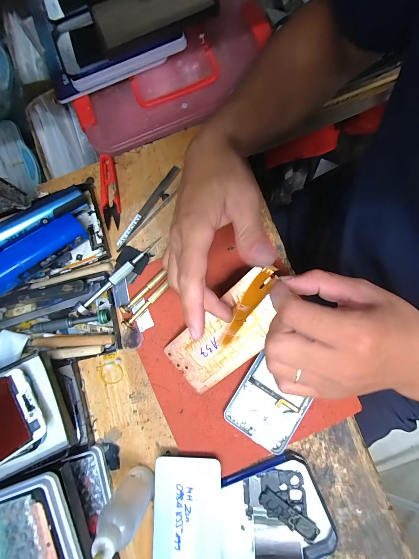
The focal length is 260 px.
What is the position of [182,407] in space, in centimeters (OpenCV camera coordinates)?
(-3.1, 14.7, 29.5)

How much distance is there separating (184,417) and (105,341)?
5.00 inches

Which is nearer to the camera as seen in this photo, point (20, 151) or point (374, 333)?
point (374, 333)

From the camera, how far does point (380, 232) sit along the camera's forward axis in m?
0.271

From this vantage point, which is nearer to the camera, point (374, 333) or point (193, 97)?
point (374, 333)

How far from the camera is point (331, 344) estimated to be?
17.2cm

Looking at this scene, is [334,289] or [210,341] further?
[210,341]

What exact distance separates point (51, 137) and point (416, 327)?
0.578 meters

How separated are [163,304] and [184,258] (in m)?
0.131

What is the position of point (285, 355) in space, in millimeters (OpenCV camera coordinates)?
(53, 53, 179)

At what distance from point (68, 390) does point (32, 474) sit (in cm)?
8.1

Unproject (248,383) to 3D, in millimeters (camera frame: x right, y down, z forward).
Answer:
(44, 117, 288)

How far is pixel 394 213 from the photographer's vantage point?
25.5 cm

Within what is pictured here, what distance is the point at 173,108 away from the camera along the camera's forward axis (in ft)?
1.281

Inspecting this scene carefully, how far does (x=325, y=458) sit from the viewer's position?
0.282m

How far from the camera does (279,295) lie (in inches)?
7.73

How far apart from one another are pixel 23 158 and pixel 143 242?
330 millimetres

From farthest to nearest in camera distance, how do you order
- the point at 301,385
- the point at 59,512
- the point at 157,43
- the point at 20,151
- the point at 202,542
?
the point at 20,151
the point at 157,43
the point at 202,542
the point at 59,512
the point at 301,385

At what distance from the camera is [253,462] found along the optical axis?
0.931ft

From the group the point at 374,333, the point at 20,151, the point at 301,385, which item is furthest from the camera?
the point at 20,151

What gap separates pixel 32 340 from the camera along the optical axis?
311 millimetres

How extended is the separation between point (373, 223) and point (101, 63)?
42.0 cm

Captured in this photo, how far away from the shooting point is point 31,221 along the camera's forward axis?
0.295m
